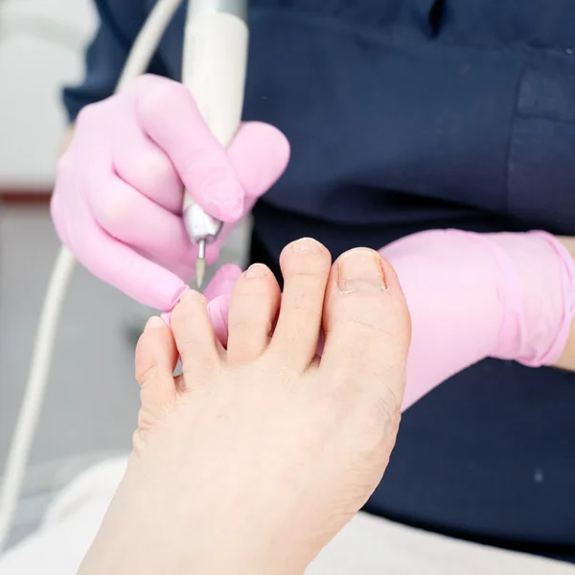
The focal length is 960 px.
How far should the jaws open to grab the drill bit? Give it in mm. Measured across, the drill bit comes to 4 mm.
what depth is the drill bit at
Give it in mm. The drill bit appears at a camera distance of 408 mm.
